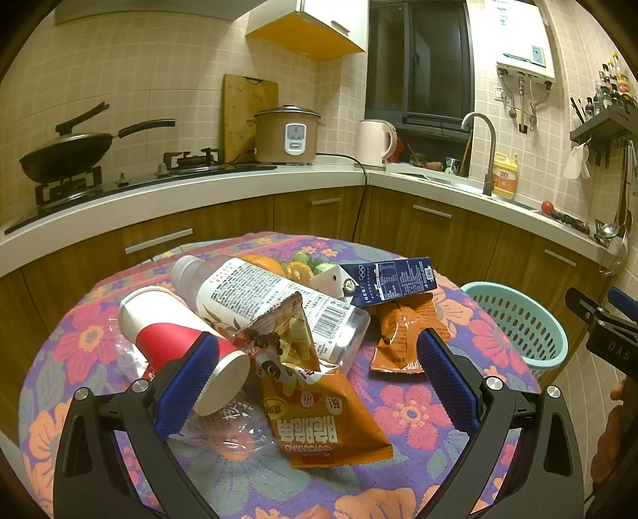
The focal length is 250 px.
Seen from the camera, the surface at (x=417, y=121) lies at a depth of 120.3 cm.
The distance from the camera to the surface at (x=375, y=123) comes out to 96.0 cm.
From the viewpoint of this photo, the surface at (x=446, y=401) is 7.4 cm away.
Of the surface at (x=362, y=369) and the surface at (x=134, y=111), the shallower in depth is the surface at (x=362, y=369).
